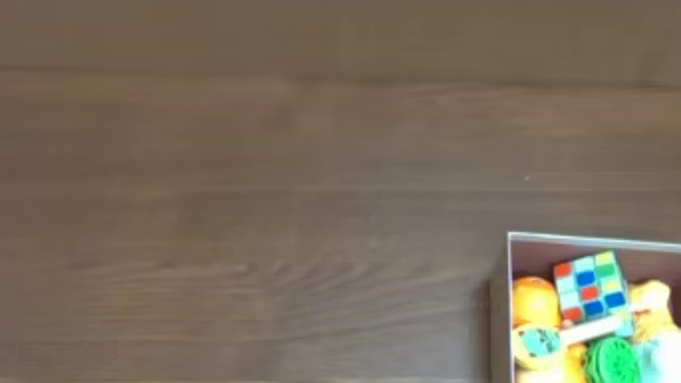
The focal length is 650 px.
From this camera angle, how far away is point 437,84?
0.791 meters

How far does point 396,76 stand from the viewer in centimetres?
79.3

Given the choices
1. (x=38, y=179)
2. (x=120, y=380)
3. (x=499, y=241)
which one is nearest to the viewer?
(x=120, y=380)

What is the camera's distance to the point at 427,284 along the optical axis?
2.100ft

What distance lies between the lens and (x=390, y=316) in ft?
2.039

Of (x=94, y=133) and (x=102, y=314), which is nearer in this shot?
(x=102, y=314)

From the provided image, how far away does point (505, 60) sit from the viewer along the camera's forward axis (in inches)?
29.90

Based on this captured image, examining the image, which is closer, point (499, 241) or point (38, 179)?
point (499, 241)

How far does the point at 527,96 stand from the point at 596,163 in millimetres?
121

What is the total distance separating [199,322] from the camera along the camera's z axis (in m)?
0.624

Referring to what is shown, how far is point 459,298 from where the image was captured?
24.82 inches

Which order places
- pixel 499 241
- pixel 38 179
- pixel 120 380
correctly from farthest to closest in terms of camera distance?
pixel 38 179, pixel 499 241, pixel 120 380

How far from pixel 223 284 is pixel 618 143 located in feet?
1.554

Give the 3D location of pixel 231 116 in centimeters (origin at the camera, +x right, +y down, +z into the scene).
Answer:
(-12.2, -8.4, 76.6)

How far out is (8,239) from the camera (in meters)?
0.680

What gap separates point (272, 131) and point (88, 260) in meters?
0.238

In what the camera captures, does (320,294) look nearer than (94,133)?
Yes

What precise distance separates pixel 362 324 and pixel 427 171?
19.6 centimetres

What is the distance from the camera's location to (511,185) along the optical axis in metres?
0.705

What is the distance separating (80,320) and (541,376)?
428mm

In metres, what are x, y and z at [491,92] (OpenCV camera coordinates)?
(0.185, -0.120, 0.784)

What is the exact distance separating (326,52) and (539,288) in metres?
0.374

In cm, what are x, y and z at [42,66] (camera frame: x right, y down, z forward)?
(-34.5, -14.4, 81.0)
